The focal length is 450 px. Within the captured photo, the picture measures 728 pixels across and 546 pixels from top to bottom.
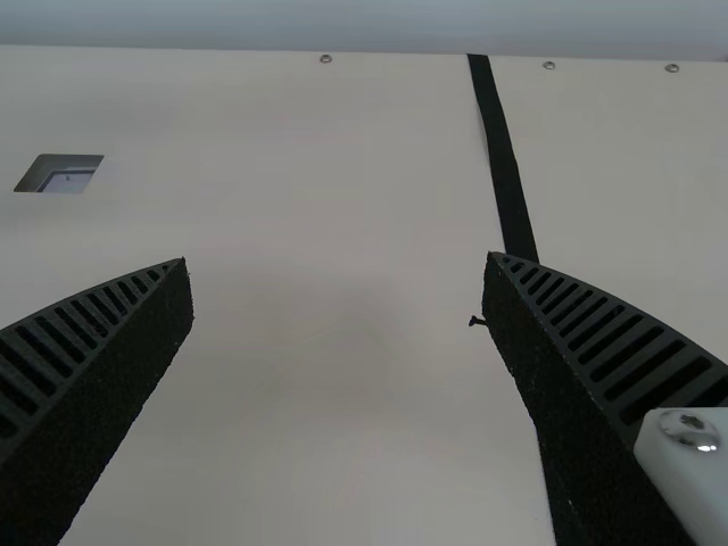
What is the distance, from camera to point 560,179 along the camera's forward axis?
392 mm

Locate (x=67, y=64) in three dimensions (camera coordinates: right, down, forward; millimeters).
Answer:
(-343, -240, 509)

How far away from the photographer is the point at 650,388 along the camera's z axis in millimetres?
70

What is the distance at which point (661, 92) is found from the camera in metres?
0.474

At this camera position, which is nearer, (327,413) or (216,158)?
(327,413)

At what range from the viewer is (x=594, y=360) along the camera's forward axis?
7.8 centimetres

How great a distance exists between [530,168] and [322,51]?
0.944ft

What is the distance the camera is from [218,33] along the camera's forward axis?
549 millimetres

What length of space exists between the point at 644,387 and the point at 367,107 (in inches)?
16.97

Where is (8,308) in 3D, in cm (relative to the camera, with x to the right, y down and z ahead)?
(-25.4, 2.6, 31.5)

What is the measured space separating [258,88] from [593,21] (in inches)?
15.67

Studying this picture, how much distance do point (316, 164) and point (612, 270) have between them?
0.851 feet

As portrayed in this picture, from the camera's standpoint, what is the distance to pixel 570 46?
0.544 meters

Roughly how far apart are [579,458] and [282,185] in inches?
13.69

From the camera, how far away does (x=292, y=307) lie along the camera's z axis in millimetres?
315

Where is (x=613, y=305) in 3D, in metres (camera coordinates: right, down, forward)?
(0.048, 0.006, 0.086)

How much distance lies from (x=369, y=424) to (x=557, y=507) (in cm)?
11.1

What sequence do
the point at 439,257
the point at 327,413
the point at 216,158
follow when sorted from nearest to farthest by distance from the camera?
the point at 327,413 < the point at 439,257 < the point at 216,158

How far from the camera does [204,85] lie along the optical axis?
1.578 feet

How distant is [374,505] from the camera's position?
24.0 centimetres

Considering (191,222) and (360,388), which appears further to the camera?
(191,222)

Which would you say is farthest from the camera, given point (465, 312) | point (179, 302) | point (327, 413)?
point (465, 312)

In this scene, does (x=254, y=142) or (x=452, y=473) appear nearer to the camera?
(x=452, y=473)
